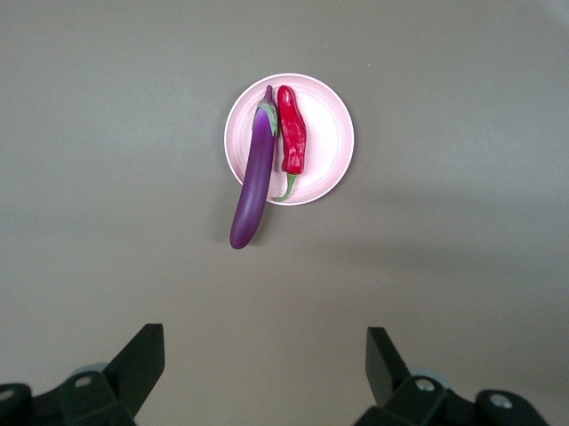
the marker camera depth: Not in this picture
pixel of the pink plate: x=324, y=133
